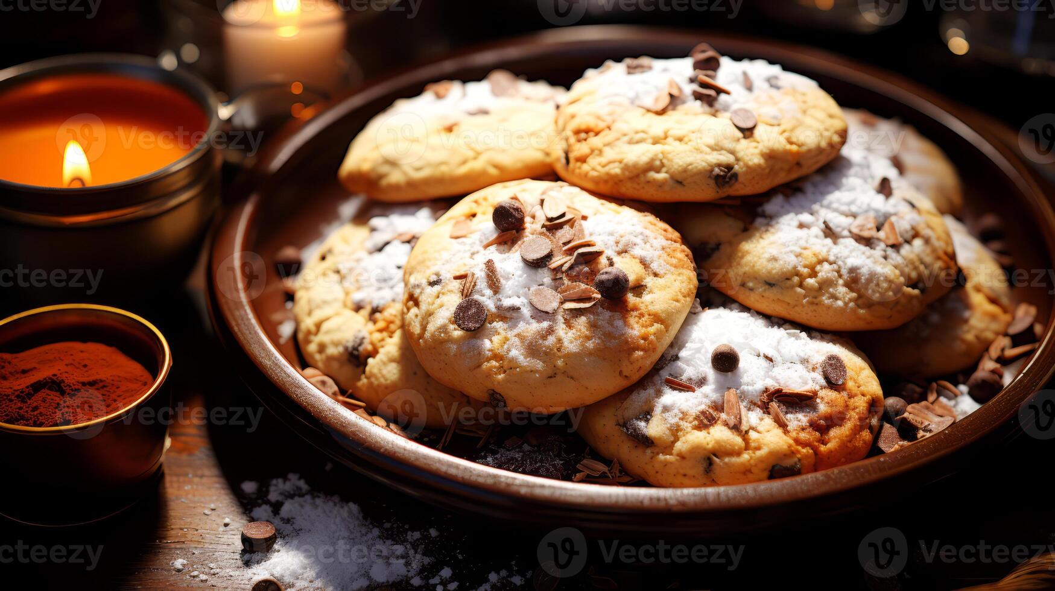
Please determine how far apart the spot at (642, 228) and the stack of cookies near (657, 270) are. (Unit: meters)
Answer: 0.014 metres.
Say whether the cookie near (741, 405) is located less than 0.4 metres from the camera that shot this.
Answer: Yes.
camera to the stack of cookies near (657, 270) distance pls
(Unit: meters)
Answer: 0.279 metres.
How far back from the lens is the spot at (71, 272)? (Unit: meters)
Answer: 0.314 metres.
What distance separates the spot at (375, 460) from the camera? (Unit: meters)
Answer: 0.262 metres.
